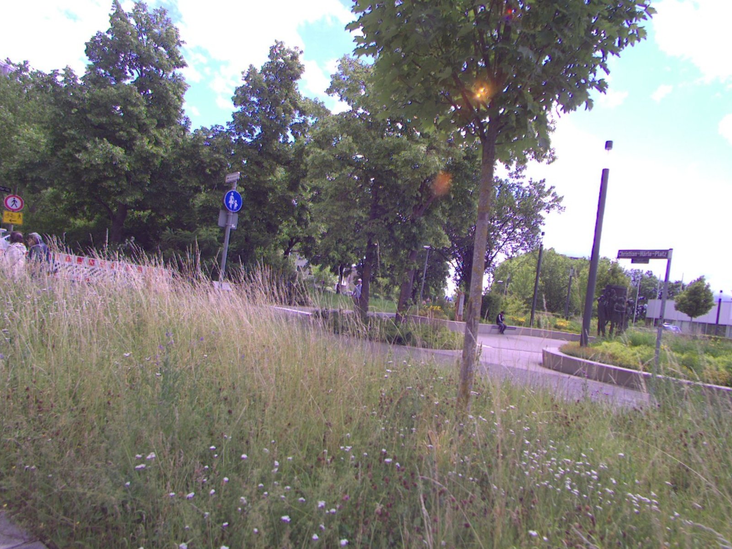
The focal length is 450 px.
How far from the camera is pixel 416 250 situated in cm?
1441

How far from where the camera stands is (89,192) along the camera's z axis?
1878 centimetres

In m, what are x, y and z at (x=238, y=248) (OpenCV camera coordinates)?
(-5.87, -1.17, 21.14)

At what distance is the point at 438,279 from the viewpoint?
50.3m

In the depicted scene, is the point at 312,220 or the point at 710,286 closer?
the point at 312,220

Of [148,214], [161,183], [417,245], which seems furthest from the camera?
[148,214]

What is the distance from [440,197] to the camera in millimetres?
15246

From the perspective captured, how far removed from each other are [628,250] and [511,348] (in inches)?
383

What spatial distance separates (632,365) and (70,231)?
25231 mm

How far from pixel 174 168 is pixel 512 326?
64.3ft

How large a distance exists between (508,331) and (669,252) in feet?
57.0

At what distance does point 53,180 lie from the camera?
1874cm

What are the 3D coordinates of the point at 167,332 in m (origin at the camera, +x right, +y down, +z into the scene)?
(-2.20, 0.62, 5.06)

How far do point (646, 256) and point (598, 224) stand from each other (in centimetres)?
316

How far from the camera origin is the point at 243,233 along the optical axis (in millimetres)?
19951

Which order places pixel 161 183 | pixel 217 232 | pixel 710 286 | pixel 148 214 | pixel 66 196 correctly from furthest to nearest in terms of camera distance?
pixel 710 286 → pixel 148 214 → pixel 66 196 → pixel 161 183 → pixel 217 232

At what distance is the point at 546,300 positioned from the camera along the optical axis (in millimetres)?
72768

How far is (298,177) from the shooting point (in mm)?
22071

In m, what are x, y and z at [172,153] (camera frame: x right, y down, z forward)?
(-8.17, -4.94, 19.46)

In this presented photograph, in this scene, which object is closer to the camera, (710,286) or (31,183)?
(31,183)

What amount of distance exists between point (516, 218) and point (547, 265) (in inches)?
2029

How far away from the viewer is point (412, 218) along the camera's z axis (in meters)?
14.5

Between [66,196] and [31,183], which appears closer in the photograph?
[31,183]
